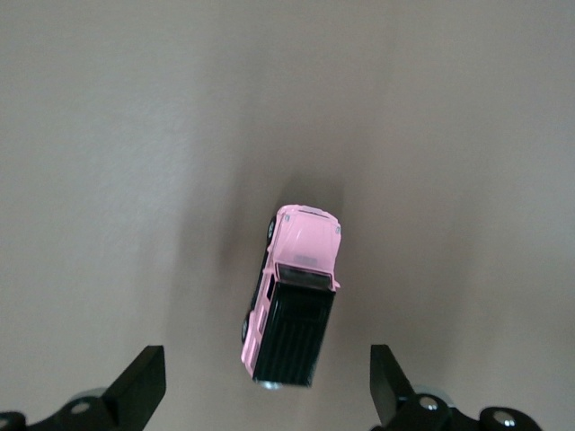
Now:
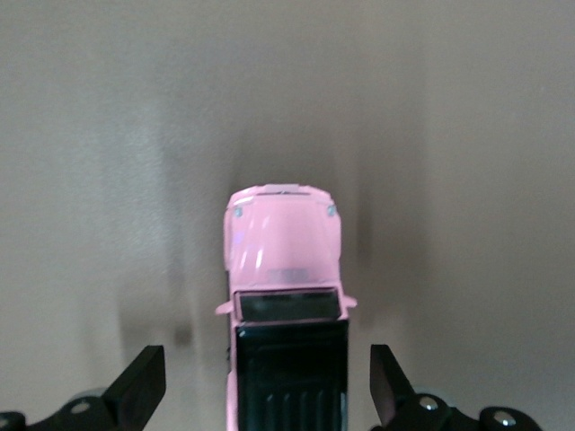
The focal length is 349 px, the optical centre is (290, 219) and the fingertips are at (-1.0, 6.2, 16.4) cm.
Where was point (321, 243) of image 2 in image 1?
[328, 247]
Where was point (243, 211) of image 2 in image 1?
[289, 218]
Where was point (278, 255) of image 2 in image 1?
[303, 248]
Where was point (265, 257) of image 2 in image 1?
[296, 247]
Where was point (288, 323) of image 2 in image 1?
[303, 286]
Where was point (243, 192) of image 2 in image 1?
[290, 207]
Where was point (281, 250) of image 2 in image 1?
[305, 246]
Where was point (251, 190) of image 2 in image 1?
[295, 206]
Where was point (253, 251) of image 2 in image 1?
[290, 242]
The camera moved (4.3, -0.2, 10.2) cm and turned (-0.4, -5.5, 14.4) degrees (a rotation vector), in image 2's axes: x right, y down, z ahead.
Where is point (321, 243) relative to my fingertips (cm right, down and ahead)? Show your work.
Match in image 1: (328, 247)
Lens distortion: small
Without the rotation = (328, 247) rotated by (0.4, 5.5, -14.4) degrees = (368, 230)
Shift in x = 368 - 321 = 47 px
Pixels from centre = 368 - 290 = 78 px
Depth = (focal length * move right - pixels from centre * move ahead) / shift = (349 * 4.3 - 78 * 10.2) / 47 = (1500.7 - 795.6) / 47 = 705.1 / 47 = 15.0 cm
Right of the camera = (x - centre x) * depth / focal length = (321 - 290) * 15.0 / 349 = 1.3 cm
Down from the camera = (y - centre y) * depth / focal length = (243 - 219) * 15.0 / 349 = 1.0 cm
From the fingertips = (right, down, depth) - fingertips = (1.3, 1.0, 15.0) - (-1.0, 6.2, 16.4) = (2.3, -5.2, -1.4) cm
Would the fingertips close on that exact spot? no
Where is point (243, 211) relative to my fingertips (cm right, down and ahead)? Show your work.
Match in image 1: (289, 218)
Lens distortion: small
Without the rotation = (289, 218) rotated by (0.4, 5.5, -14.4) degrees = (322, 212)
Shift in x = 322 - 243 = 79 px
Pixels from centre = 322 - 290 = 32 px
Depth = (focal length * move right - pixels from centre * move ahead) / shift = (349 * 4.3 - 32 * 10.2) / 79 = (1500.7 - 326.4) / 79 = 1174.3 / 79 = 14.9 cm
Right of the camera = (x - centre x) * depth / focal length = (243 - 290) * 14.9 / 349 = -2.0 cm
Down from the camera = (y - centre y) * depth / focal length = (211 - 219) * 14.9 / 349 = -0.3 cm
From the fingertips = (right, down, depth) - fingertips = (-2.0, -0.3, 14.9) - (-1.0, 6.2, 16.4) = (-1.0, -6.5, -1.5) cm
Would the fingertips close on that exact spot? no
